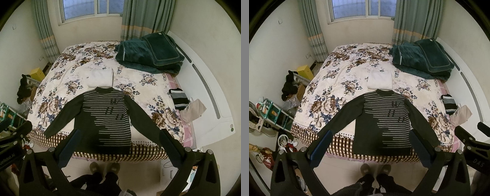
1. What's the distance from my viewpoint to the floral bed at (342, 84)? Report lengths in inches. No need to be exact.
The floral bed at (342, 84) sits about 37 inches away.
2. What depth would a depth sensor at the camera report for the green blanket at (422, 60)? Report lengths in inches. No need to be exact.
About 36 inches from the camera.
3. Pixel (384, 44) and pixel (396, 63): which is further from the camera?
The more distant is pixel (384, 44).
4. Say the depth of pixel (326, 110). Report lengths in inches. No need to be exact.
Depth: 31 inches.
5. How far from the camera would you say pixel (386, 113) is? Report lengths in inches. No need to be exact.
30 inches, roughly.
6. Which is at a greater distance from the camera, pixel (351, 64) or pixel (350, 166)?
It's pixel (351, 64).
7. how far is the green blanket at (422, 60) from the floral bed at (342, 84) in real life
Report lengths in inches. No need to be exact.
That's roughly 39 inches.
